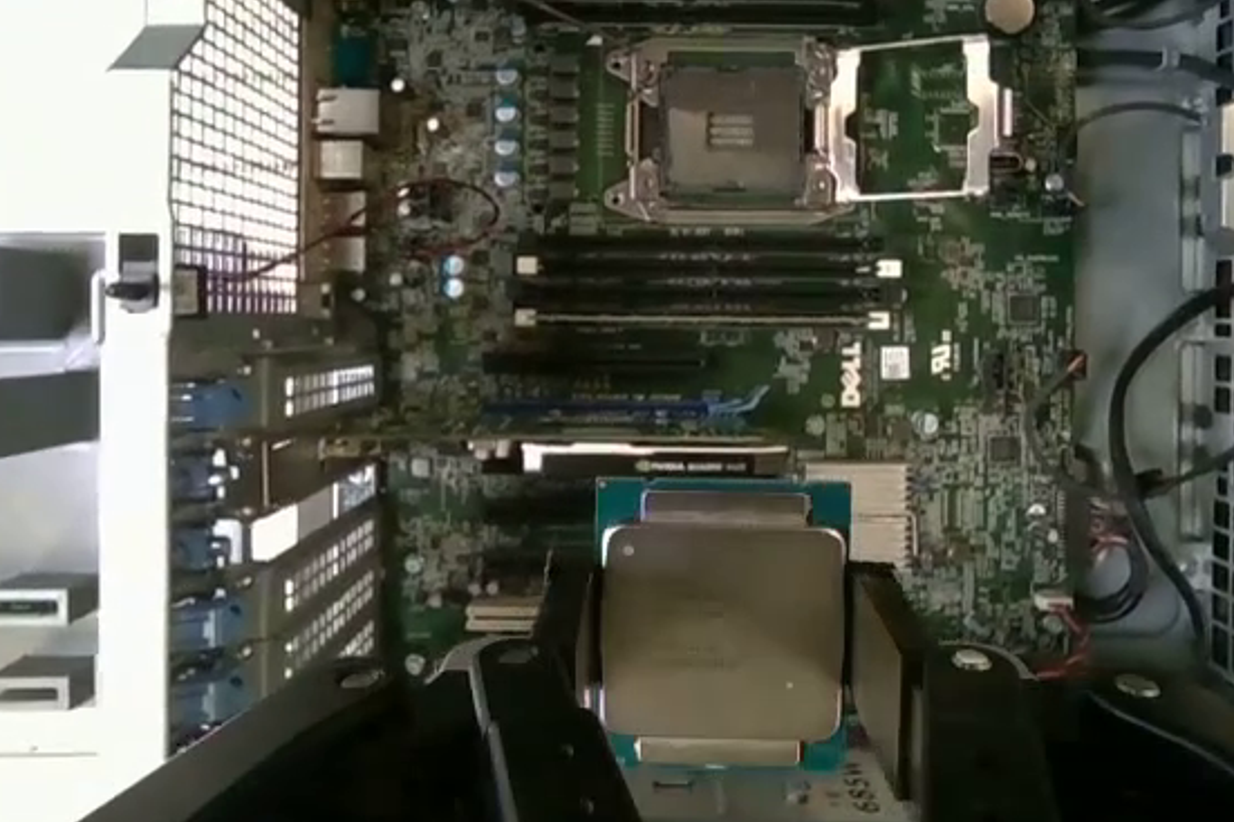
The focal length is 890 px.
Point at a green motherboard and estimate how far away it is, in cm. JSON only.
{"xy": [558, 296], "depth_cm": 35.5}
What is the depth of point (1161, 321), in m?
0.38
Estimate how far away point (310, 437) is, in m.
0.29
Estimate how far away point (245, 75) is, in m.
0.28
